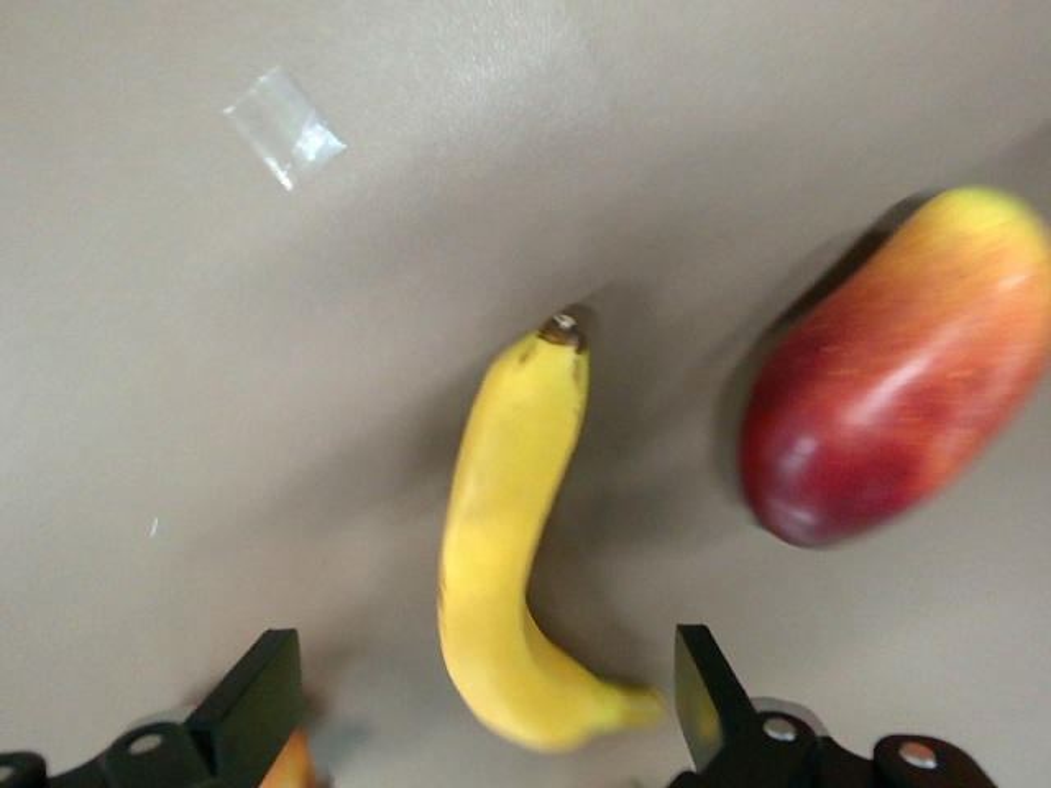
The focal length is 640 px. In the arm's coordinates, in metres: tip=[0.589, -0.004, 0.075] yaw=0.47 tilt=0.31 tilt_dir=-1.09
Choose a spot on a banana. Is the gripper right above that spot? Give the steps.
Banana: at (501, 549)
Spot straight below the gripper: (497, 530)
Error right in the image: about 0.001 m
Error up in the image: about -0.007 m
Image right, in the arm's axes = (cos(yaw), sin(yaw)) = (cos(0.47), sin(0.47)) = (0.892, 0.453)
Image up, in the arm's axes = (-sin(yaw), cos(yaw)) = (-0.453, 0.892)
Move = error right * image right + error up * image up = 0.001 * (0.892, 0.453) + (-0.007) * (-0.453, 0.892) = (0.004, -0.006) m
New position = tip + move = (0.589, -0.004) + (0.004, -0.006) = (0.593, -0.010) m
Length of the move = sqrt(0.004^2 + (-0.006)^2) = 0.007 m
Lined up (within 0.02 m)? 0.007 < 0.02, so yes
